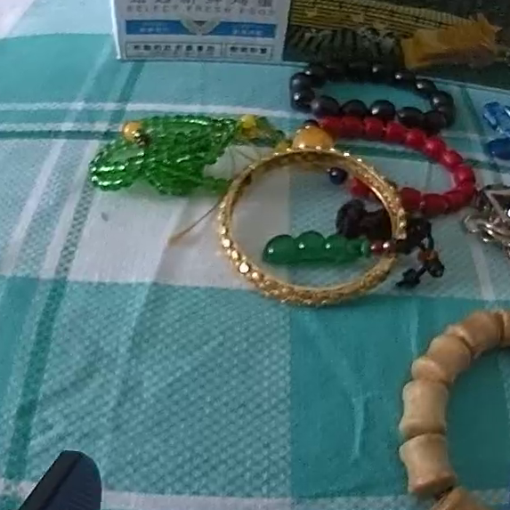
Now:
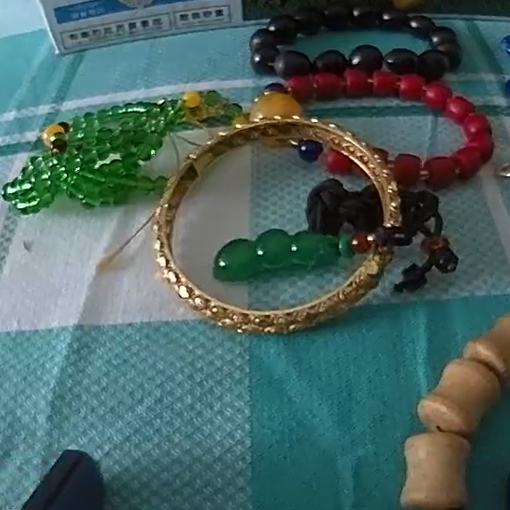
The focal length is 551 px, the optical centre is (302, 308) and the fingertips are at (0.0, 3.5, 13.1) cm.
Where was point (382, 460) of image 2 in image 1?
[384, 400]
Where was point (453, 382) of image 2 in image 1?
[439, 349]
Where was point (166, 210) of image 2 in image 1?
[229, 205]
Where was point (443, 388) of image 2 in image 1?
[432, 352]
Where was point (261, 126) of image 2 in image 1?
[303, 152]
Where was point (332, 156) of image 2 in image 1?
[355, 182]
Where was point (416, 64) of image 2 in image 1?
[421, 120]
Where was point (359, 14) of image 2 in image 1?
[376, 71]
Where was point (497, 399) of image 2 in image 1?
[468, 365]
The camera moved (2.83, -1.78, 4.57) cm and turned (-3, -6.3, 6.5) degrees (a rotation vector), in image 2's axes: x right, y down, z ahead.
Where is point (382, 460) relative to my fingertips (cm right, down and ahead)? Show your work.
Same point in image 1: (384, 400)
Lens distortion: small
Corrected for the turn = (384, 400) rotated by (3, 6.3, -6.5) degrees = (455, 359)
Parallax in y = 359 - 460 = -101 px
Pixels from centre = 359 - 308 = 51 px
Depth = (focal length * move down - pixels from centre * move ahead) / parallax = (551 * (-1.78) - 51 * 4.57) / (-101) = (-980.78 - 233.07) / (-101) = -1213.85 / (-101) = 12.0 cm
Right of the camera = (x - centre x) * depth / focal length = (382 - 302) * 12.0 / 551 = 1.7 cm
Down from the camera = (y - centre y) * depth / focal length = (460 - 308) * 12.0 / 551 = 3.3 cm
Offset = (right, down, depth) - fingertips = (1.7, 3.3, 12.0) - (0.0, 3.5, 13.1) = (1.7, -0.2, -1.1) cm
Between the fingers? yes
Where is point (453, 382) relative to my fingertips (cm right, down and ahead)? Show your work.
Same point in image 1: (439, 349)
Lens distortion: small
Corrected for the turn = (439, 349) rotated by (3, 6.3, -6.5) degrees = (507, 301)
Parallax in y = 301 - 382 = -81 px
Pixels from centre = 301 - 308 = -7 px
Depth = (focal length * move down - pixels from centre * move ahead) / parallax = (551 * (-1.78) - (-7) * 4.57) / (-81) = (-980.78 - (-31.99)) / (-81) = -948.79 / (-81) = 11.7 cm
Right of the camera = (x - centre x) * depth / focal length = (453 - 302) * 11.7 / 551 = 3.2 cm
Down from the camera = (y - centre y) * depth / focal length = (382 - 308) * 11.7 / 551 = 1.6 cm
Offset = (right, down, depth) - fingertips = (3.2, 1.6, 11.7) - (0.0, 3.5, 13.1) = (3.2, -1.9, -1.4) cm
Between the fingers? no
